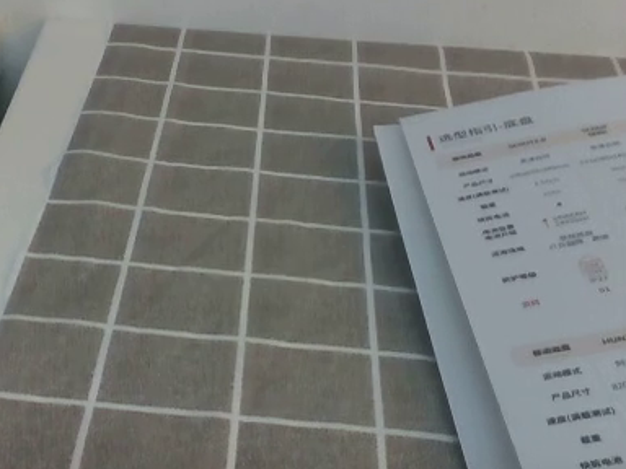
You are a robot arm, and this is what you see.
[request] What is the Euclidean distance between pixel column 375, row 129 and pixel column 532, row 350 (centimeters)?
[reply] That's roughly 16.0 centimeters.
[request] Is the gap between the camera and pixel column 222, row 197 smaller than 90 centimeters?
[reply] Yes
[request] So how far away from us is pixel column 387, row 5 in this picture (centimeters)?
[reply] The camera is 56.9 centimeters from pixel column 387, row 5.
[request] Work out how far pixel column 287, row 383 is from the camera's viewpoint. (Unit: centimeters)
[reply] It's about 33.9 centimeters away.
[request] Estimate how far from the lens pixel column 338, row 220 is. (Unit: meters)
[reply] 0.426 meters, roughly.
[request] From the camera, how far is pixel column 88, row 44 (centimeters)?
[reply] 53.8 centimeters.
